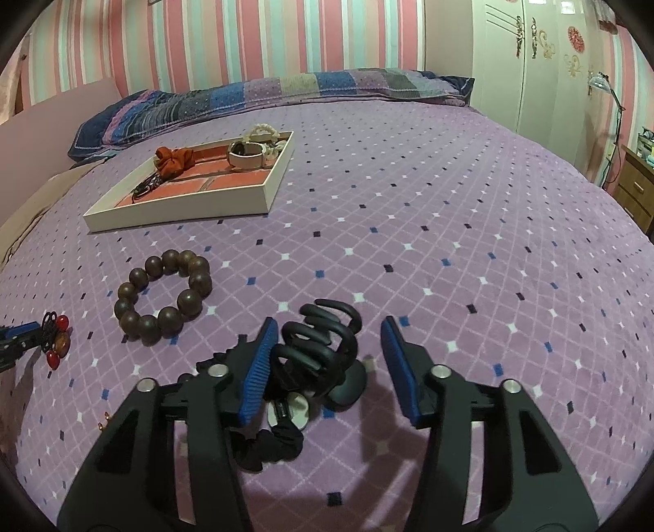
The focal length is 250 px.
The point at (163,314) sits 0.146 m from the camera.
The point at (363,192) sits 0.294 m from the camera.
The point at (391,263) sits 0.198 m from the camera.
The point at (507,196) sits 0.285 m from the camera.
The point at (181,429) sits 0.103 m from the camera.
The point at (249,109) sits 0.901 m from the camera.
